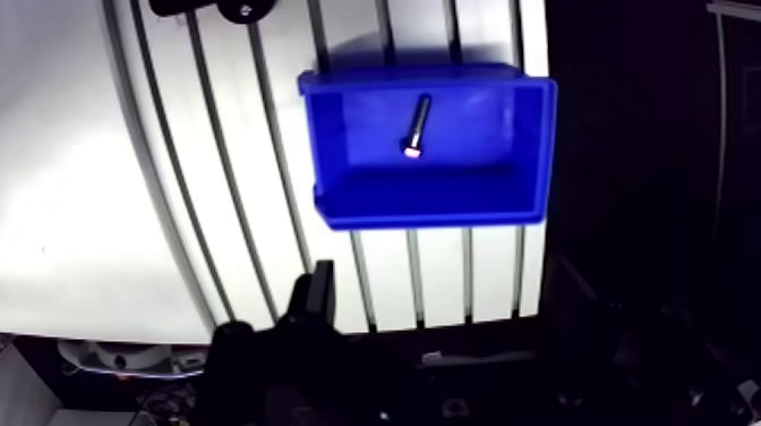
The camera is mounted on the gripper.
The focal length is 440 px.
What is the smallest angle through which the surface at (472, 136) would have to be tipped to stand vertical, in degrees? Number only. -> 89
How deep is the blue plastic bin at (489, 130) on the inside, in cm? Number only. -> 7.2
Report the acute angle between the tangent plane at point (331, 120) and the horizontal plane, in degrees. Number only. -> 62
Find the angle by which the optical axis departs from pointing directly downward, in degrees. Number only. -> 27
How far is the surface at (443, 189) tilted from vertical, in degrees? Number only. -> 6
